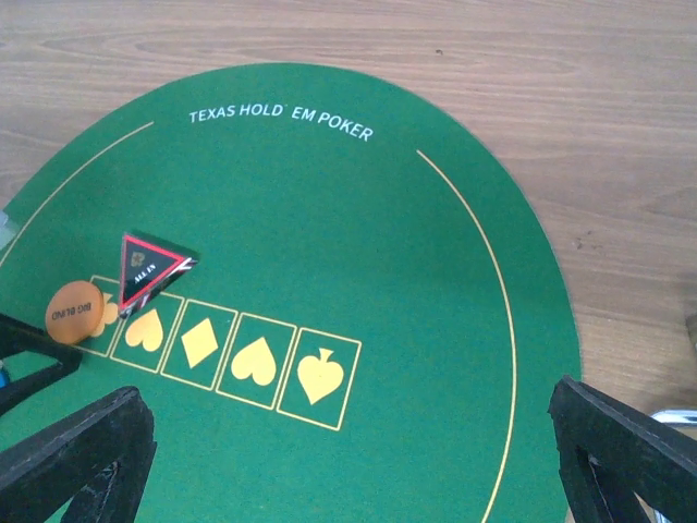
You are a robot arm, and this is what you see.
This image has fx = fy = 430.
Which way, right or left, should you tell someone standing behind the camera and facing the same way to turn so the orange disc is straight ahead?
Left.
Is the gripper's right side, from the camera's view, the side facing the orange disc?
No.
